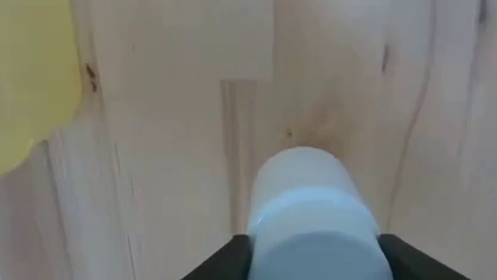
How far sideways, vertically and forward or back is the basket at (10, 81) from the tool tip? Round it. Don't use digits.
Left by eight centimetres, then up by five centimetres, then forward by one centimetre.
